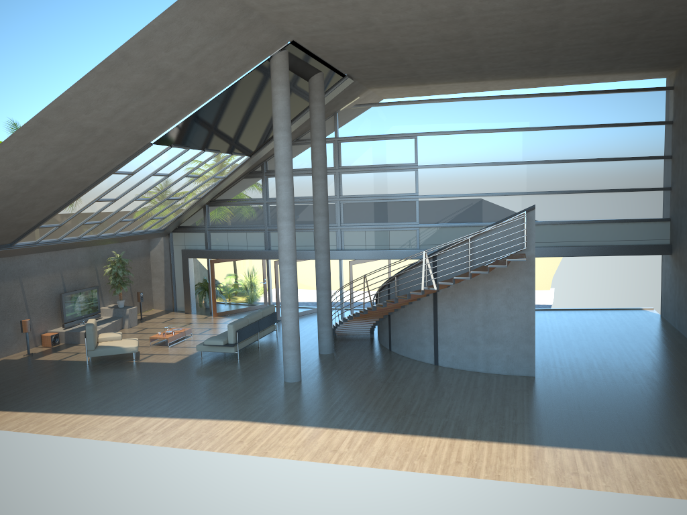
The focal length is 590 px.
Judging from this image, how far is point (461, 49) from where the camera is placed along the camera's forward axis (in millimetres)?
13339

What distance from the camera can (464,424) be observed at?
10.1 metres

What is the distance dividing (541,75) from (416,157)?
412 cm

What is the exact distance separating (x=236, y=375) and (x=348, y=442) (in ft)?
15.2

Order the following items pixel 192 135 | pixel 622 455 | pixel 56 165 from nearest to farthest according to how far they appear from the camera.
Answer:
pixel 622 455 < pixel 56 165 < pixel 192 135

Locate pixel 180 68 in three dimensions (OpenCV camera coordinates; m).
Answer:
(-2.92, -3.40, 10.67)

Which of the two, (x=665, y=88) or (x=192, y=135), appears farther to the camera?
(x=665, y=88)

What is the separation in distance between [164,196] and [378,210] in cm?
636

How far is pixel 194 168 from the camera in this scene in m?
16.2

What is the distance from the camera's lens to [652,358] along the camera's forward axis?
1369 cm

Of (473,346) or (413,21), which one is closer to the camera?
(413,21)

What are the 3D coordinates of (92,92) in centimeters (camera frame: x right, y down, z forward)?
(-417, -274, 991)

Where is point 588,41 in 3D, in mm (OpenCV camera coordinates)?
(5336, -4707, 12983)

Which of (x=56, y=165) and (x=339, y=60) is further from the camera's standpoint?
(x=339, y=60)

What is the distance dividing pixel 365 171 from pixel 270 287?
16.4ft

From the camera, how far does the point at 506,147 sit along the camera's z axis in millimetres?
17477

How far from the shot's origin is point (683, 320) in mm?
15732

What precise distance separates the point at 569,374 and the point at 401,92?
400 inches

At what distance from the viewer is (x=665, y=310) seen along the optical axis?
1777cm

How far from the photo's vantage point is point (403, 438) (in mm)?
9618

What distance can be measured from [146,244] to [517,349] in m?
14.4

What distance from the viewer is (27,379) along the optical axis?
13601 millimetres

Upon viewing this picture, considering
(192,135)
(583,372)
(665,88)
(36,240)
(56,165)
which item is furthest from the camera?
(665,88)
